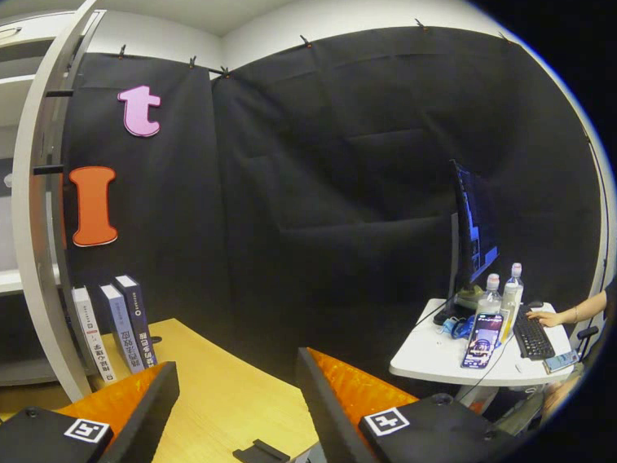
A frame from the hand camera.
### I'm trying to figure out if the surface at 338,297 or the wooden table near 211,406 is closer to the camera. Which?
the wooden table near 211,406

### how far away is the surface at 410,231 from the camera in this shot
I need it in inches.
33.7 in

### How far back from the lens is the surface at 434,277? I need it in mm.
835 mm

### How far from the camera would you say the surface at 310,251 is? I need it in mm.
976 mm

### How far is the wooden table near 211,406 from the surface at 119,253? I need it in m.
0.627 m

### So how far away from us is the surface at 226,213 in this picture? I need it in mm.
1079 mm

